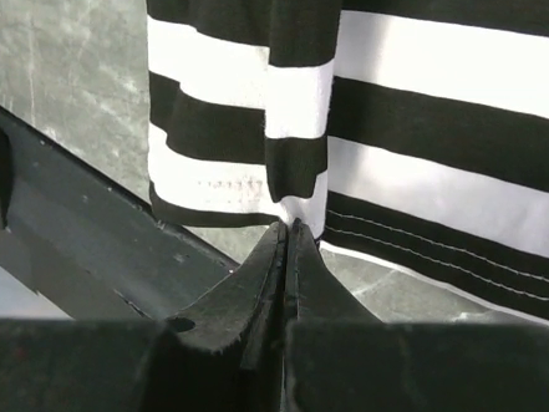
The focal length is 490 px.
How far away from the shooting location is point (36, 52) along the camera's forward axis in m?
0.220

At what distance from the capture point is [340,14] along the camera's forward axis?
13.0 cm

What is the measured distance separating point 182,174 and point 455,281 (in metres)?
0.098

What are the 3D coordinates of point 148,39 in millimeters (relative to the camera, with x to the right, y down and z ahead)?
(-46, -61, 178)

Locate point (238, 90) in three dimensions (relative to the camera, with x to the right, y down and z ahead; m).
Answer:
(-0.011, -0.037, 0.154)

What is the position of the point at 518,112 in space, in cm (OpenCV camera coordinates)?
(6.1, -2.3, 11.7)

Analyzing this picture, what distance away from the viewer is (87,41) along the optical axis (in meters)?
0.197

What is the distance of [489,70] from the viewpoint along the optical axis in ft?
0.382

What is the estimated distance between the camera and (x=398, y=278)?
165mm

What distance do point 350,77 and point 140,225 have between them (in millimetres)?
136

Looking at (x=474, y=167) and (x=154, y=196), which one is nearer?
(x=474, y=167)

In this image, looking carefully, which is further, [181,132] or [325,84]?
[181,132]

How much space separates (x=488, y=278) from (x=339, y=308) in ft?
0.262

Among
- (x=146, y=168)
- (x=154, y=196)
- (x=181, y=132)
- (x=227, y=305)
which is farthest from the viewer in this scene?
(x=146, y=168)

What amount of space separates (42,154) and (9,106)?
31mm

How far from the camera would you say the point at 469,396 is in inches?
1.21

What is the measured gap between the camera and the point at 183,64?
0.541 ft

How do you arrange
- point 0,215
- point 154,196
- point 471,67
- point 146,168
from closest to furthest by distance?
point 471,67 → point 154,196 → point 146,168 → point 0,215

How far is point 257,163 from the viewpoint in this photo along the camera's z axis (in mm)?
164

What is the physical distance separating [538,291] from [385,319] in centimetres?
5.6

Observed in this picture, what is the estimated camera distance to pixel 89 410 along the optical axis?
0.032 m

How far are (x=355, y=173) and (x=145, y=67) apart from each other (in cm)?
9.2

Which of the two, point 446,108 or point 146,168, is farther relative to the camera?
point 146,168
